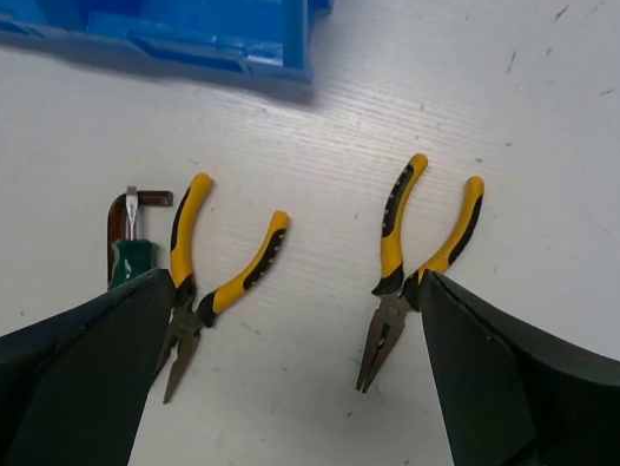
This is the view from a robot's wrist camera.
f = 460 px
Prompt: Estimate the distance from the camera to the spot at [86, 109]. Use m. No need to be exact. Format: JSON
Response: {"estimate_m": 0.34}

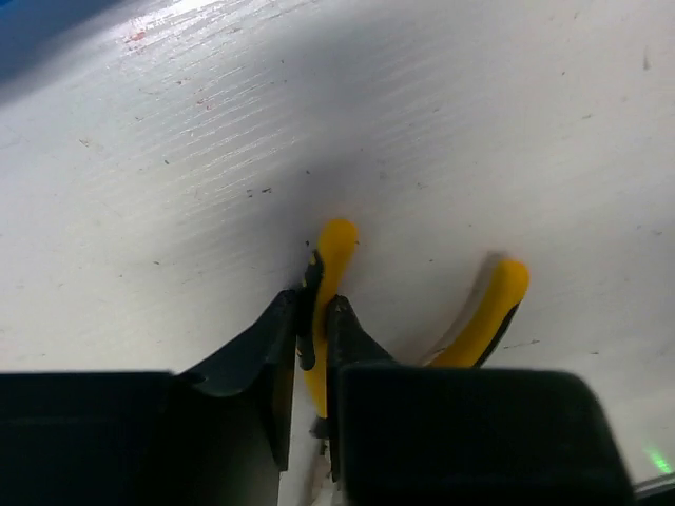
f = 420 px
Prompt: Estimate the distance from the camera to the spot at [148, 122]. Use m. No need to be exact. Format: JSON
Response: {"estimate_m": 0.12}

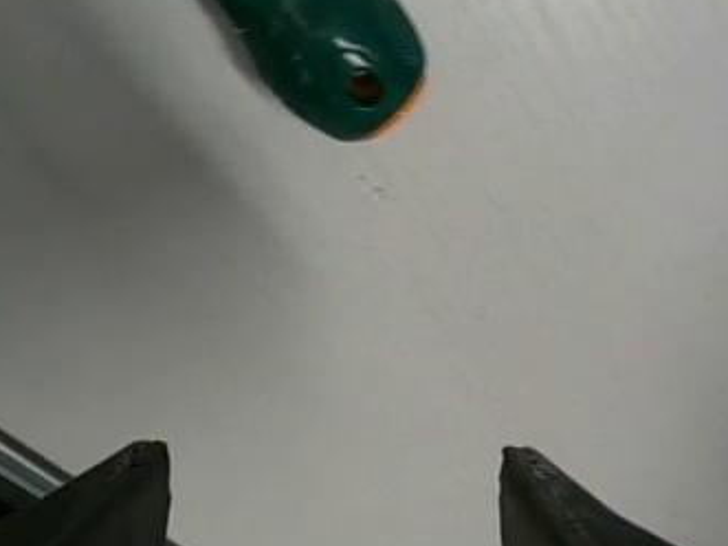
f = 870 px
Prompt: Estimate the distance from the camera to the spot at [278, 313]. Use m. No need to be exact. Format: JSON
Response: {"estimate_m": 0.25}

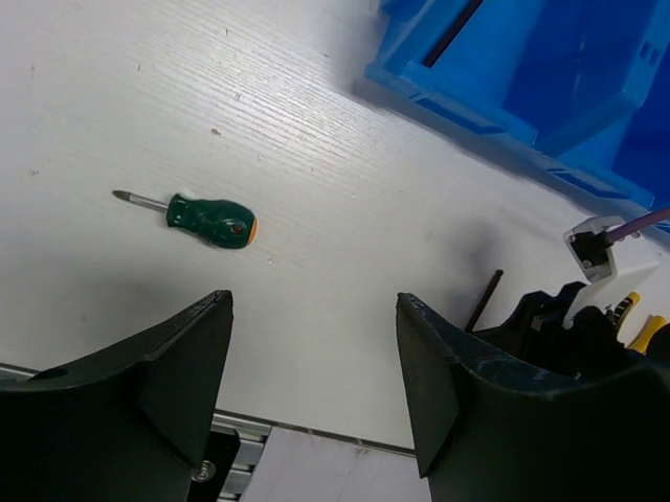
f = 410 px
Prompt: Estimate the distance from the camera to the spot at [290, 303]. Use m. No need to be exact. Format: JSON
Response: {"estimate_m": 0.34}

